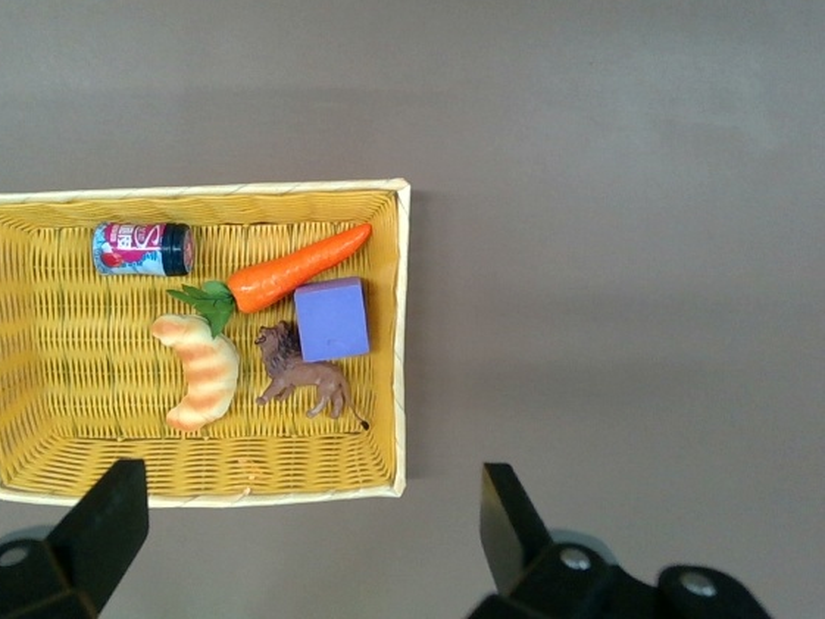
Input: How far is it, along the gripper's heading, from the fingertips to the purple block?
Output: 13.1 in
